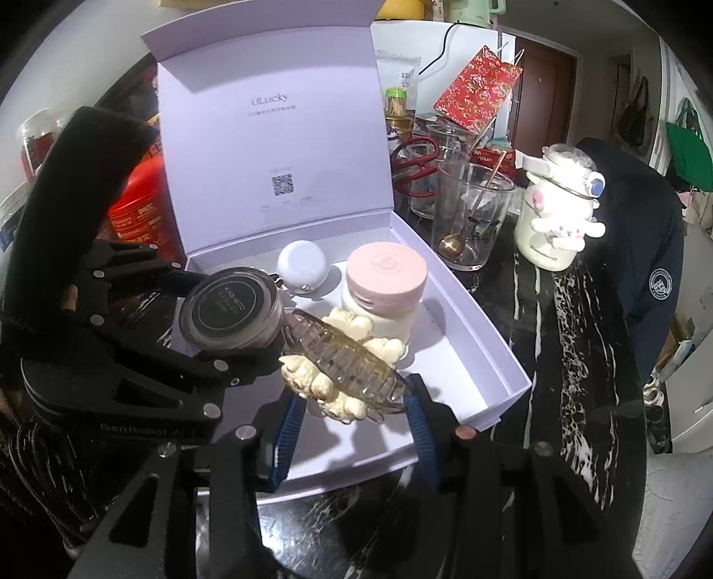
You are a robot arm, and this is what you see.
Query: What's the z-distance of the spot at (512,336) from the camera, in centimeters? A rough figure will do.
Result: 24 cm
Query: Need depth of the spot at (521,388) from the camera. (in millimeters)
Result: 147 mm
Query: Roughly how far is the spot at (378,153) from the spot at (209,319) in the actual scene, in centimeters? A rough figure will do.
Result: 22 cm
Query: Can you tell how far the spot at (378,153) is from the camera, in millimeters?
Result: 247 mm
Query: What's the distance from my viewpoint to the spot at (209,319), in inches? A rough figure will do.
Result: 5 in
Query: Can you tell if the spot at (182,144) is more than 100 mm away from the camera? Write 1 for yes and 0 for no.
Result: 1
